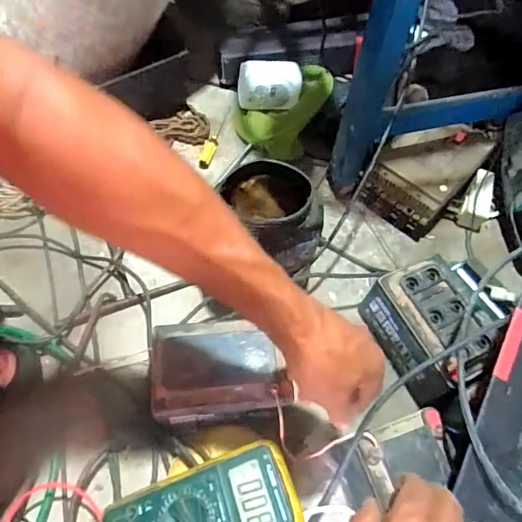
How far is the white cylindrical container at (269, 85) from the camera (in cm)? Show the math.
Opposite edges: (237, 86), (302, 86)
True size ≈ 12.0 cm
Apparent size = 302 - 237 = 65 px
Focal length ≈ 440 px
Depth = focal length × true size / apparent size = 440 × 12.0 / 65 = 81.2 cm
